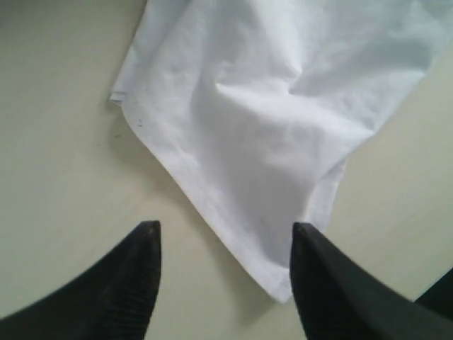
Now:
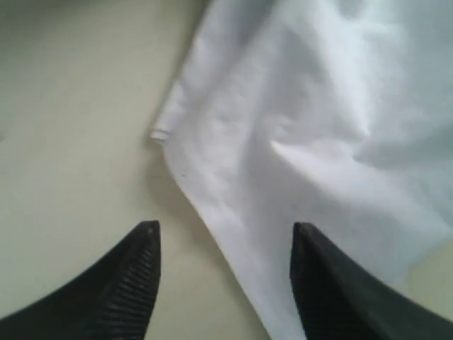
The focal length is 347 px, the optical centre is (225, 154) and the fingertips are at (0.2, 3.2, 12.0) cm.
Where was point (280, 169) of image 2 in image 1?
[226, 108]
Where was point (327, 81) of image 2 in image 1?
[259, 25]
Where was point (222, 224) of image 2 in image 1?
[180, 166]
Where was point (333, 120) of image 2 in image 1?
[267, 60]
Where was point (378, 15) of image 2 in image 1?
out of view
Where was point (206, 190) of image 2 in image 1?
[162, 136]
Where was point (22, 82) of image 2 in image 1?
out of view
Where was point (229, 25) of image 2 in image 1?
out of view
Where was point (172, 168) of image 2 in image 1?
[130, 123]
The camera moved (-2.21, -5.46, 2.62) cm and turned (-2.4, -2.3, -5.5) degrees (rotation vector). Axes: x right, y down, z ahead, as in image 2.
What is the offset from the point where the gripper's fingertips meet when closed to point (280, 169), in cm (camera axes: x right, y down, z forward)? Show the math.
In image 1: (226, 108)
Lens distortion: small
Corrected for the turn = (226, 108) rotated by (2.4, 2.3, 5.5) degrees = (245, 94)
Parallax in y = 94 - 169 = -75 px
Pixels from centre = 94 - 154 = -60 px
Depth = (focal length * move down - pixels from centre * move ahead) / parallax = (347 * (-5.46) - (-60) * 2.62) / (-75) = (-1894.62 - (-157.2)) / (-75) = -1737.42 / (-75) = 23.2 cm
Right of the camera = (x - centre x) * depth / focal length = (280 - 225) * 23.2 / 347 = 3.7 cm
Down from the camera = (y - centre y) * depth / focal length = (169 - 154) * 23.2 / 347 = 1.0 cm
From the fingertips = (right, down, depth) - fingertips = (3.7, 1.0, 23.2) - (0.2, 3.2, 12.0) = (3.5, -2.2, 11.2) cm
Is that point where the fingertips would close? no
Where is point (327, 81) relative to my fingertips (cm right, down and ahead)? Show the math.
In image 1: (259, 25)
Lens distortion: small
Corrected for the turn = (259, 25) rotated by (2.4, 2.3, 5.5) degrees = (287, 12)
Parallax in y = 12 - 81 = -69 px
Pixels from centre = 12 - 154 = -142 px
Depth = (focal length * move down - pixels from centre * move ahead) / parallax = (347 * (-5.46) - (-142) * 2.62) / (-69) = (-1894.62 - (-372.04)) / (-69) = -1522.58 / (-69) = 22.1 cm
Right of the camera = (x - centre x) * depth / focal length = (327 - 225) * 22.1 / 347 = 6.5 cm
Down from the camera = (y - centre y) * depth / focal length = (81 - 154) * 22.1 / 347 = -4.6 cm
From the fingertips = (right, down, depth) - fingertips = (6.5, -4.6, 22.1) - (0.2, 3.2, 12.0) = (6.3, -7.8, 10.1) cm
Is that point where the fingertips would close? no
